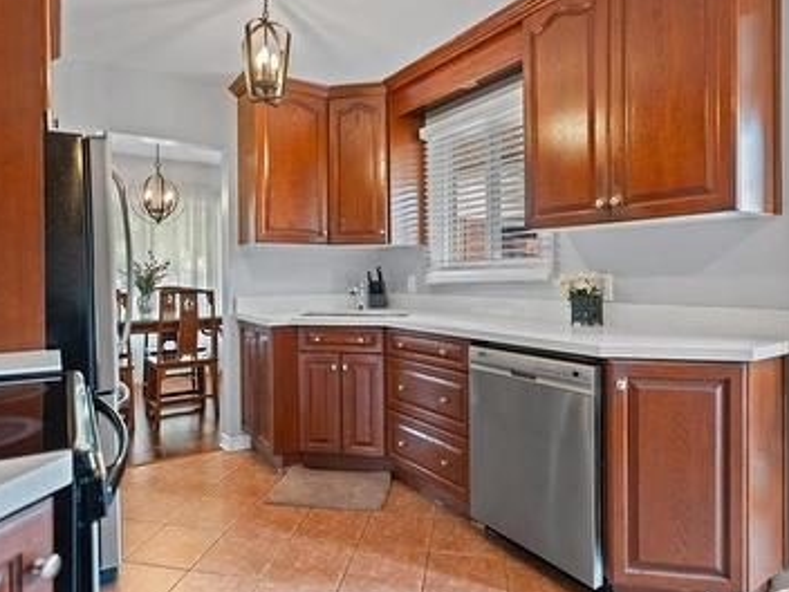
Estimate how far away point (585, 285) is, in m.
2.482
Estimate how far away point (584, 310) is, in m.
2.463
